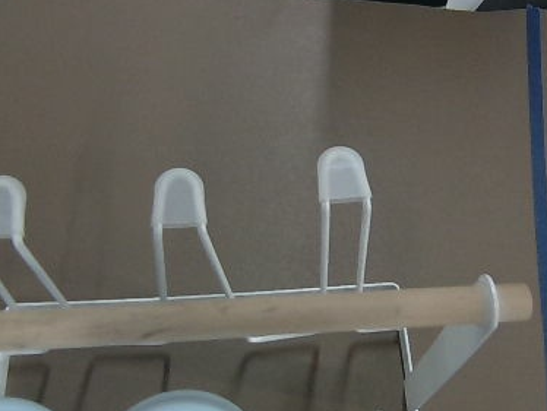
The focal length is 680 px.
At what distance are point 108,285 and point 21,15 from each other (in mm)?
221

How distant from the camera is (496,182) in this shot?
0.443 metres

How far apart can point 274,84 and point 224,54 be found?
0.141 feet

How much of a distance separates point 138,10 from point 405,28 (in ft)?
0.644

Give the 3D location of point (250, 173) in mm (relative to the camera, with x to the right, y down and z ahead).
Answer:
(-15, -21, 446)

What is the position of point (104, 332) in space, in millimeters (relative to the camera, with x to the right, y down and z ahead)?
(-54, 41, 222)

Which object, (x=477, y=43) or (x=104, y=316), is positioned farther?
(x=477, y=43)

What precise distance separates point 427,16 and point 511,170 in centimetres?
13.8

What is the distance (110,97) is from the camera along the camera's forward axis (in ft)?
1.551

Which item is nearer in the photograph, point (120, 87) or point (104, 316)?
point (104, 316)

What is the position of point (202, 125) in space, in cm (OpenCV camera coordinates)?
(-4.7, -5.4, 46.3)

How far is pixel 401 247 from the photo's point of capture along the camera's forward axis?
0.422m

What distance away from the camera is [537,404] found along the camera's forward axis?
0.378 meters

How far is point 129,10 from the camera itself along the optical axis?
0.506 m

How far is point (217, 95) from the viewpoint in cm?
47.3

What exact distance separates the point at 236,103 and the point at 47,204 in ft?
0.457

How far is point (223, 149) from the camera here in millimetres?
454

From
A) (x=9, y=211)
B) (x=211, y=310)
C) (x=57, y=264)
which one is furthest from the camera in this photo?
(x=57, y=264)

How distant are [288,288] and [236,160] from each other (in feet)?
0.316

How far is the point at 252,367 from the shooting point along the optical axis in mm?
389

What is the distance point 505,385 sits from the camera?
0.384 meters

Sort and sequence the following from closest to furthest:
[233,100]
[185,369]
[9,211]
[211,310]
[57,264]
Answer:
[211,310]
[9,211]
[185,369]
[57,264]
[233,100]

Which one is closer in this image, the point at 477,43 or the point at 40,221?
the point at 40,221
